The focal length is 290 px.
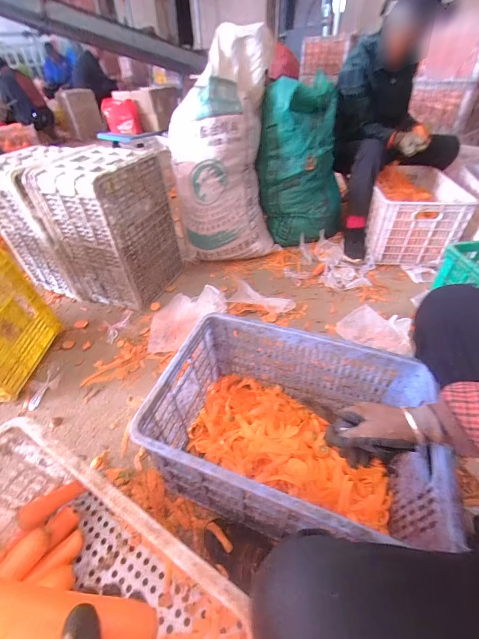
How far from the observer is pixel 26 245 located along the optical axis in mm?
1104

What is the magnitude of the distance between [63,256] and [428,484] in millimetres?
1227

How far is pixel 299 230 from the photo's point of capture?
1.335 m

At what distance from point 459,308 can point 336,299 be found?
0.628m

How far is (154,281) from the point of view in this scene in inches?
45.09

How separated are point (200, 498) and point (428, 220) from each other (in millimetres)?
1236

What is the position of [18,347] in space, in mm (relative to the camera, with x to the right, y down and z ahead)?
(-654, 84, 850)

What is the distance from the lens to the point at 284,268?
127.4 cm

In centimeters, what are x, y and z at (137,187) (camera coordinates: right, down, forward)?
(-34.5, -44.6, 97.2)

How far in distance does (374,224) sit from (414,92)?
3.457ft

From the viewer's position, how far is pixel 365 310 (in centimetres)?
98.6

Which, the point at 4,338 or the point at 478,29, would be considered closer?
the point at 4,338

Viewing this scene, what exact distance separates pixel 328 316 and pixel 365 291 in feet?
0.732

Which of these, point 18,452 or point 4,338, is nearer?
point 18,452

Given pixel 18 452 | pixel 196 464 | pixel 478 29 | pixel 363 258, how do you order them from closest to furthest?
pixel 196 464 → pixel 18 452 → pixel 363 258 → pixel 478 29

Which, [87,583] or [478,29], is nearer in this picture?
[87,583]

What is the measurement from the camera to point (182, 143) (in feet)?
3.684

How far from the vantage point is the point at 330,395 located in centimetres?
73.7

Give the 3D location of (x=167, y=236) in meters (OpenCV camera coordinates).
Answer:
(-0.295, -0.338, 1.167)

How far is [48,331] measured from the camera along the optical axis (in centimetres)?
96.6

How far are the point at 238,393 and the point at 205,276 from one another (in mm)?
660

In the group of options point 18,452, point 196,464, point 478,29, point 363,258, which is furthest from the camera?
point 478,29

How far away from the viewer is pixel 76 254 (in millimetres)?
1024
